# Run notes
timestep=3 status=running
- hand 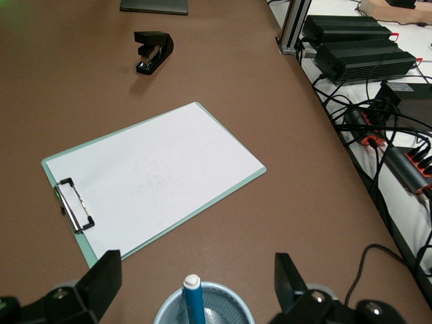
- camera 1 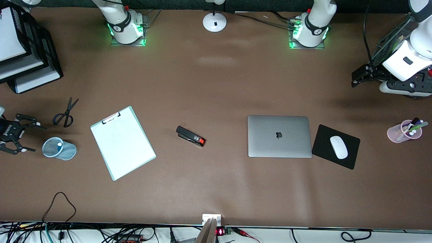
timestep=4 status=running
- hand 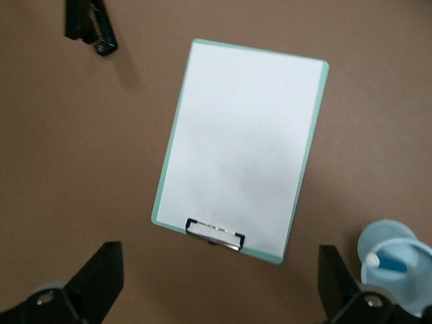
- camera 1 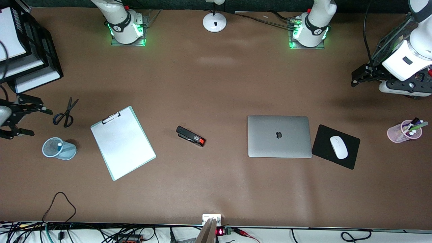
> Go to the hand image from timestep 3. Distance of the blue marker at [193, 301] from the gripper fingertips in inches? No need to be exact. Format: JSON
{"value_in": 3}
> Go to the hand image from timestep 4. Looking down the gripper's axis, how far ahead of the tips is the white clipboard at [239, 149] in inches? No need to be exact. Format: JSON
{"value_in": 14}
